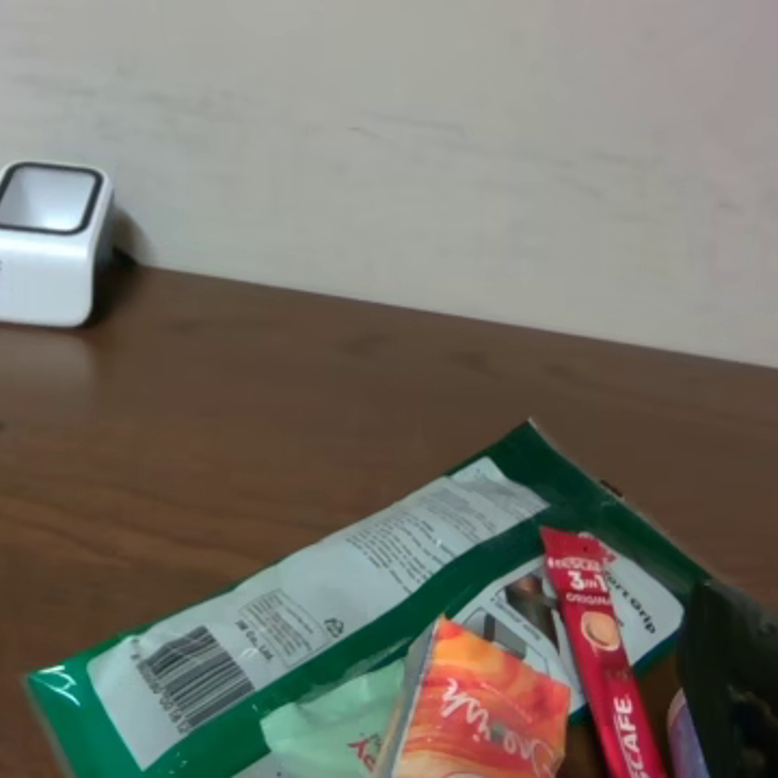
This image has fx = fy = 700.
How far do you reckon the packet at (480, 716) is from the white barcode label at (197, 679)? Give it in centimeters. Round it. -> Approximately 11 centimeters.
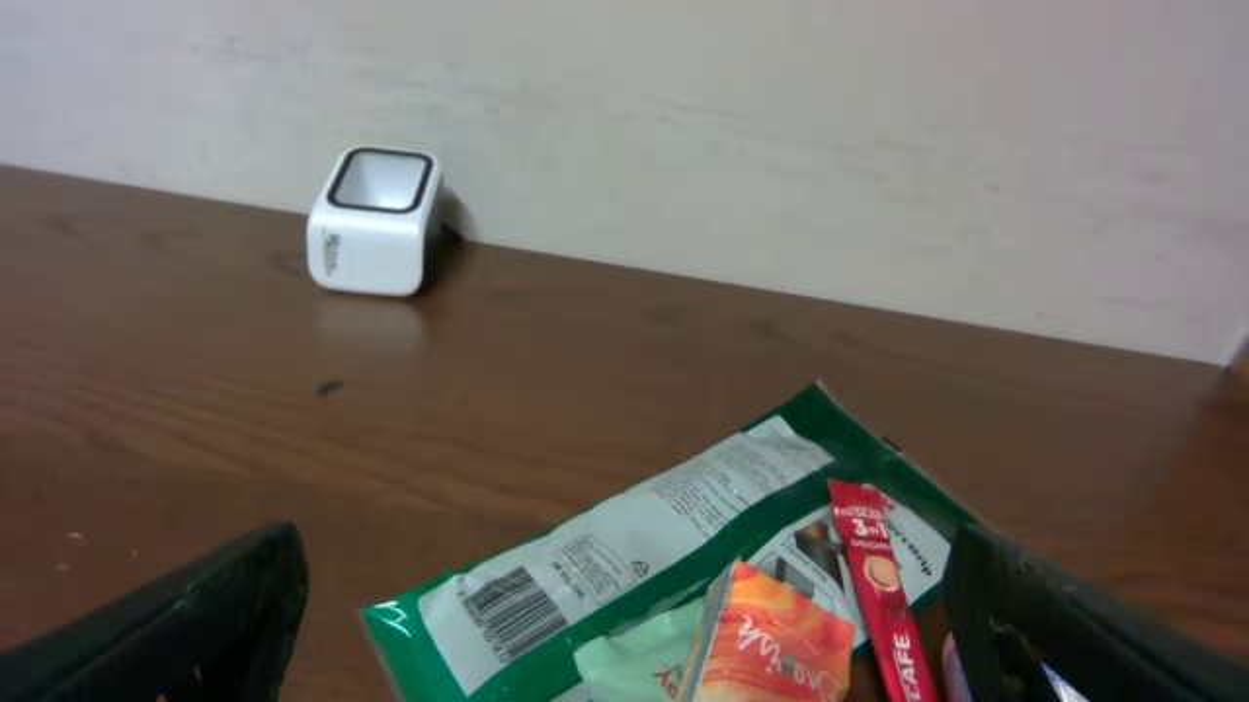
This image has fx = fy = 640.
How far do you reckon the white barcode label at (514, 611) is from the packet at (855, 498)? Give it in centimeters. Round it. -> Approximately 17 centimeters.
